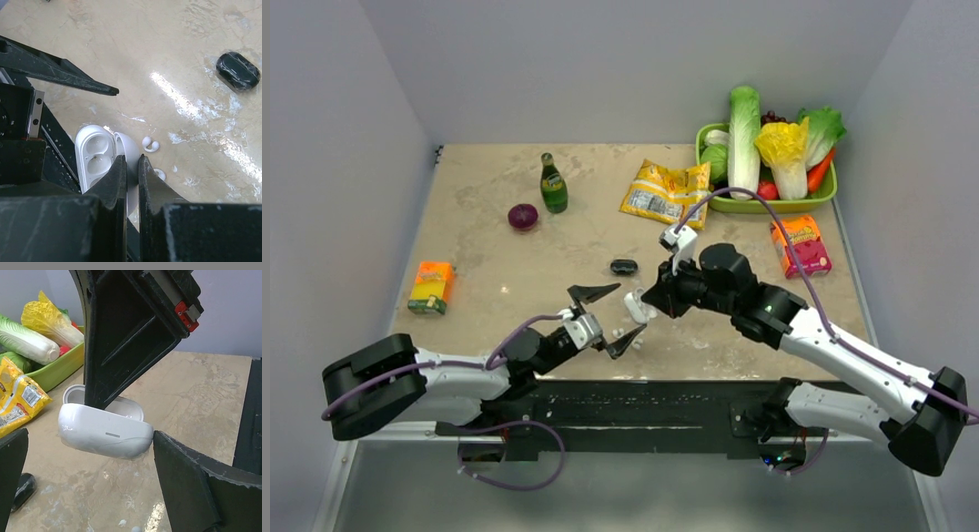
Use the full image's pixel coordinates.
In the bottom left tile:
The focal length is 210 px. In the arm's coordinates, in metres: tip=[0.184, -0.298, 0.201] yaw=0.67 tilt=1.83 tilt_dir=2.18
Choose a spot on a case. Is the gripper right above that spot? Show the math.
Case: pixel (105, 431)
Spot straight below the gripper: (89, 437)
Error right in the picture ~ 0.014 m
Error up in the picture ~ -0.013 m (as if seen from straight overhead; perspective puts the point's pixel above the landing spot)
Picture right, in the arm's axes = (cos(yaw), sin(yaw)) = (cos(0.67), sin(0.67)) = (0.784, 0.621)
Picture up, in the arm's axes = (-sin(yaw), cos(yaw)) = (-0.621, 0.784)
Move = error right * picture right + error up * picture up = 0.014 * (0.784, 0.621) + (-0.013) * (-0.621, 0.784) = (0.019, -0.001) m
Goal = tip + move = (0.184, -0.298) + (0.019, -0.001) = (0.203, -0.299) m
Length of the move = sqrt(0.019**2 + (-0.001)**2) = 0.019 m
Lined up (within 0.02 m)? 0.019 < 0.02, so yes
